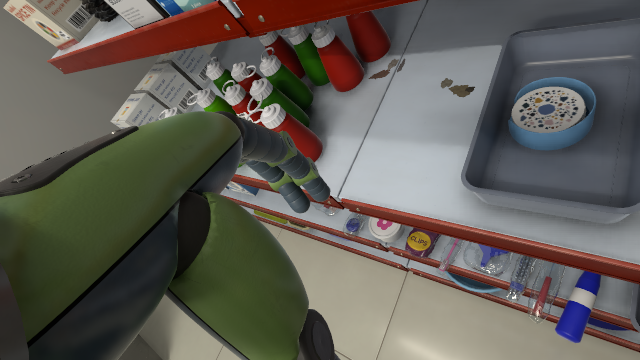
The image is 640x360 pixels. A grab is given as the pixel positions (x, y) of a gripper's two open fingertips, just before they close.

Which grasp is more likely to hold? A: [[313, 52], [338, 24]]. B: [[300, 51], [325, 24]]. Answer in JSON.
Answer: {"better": "A", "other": "misses"}

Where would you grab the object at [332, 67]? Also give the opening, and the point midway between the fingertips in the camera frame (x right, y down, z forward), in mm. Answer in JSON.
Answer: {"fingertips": [[313, 53], [340, 26]], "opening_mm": 81, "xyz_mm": [15, -294, 688]}

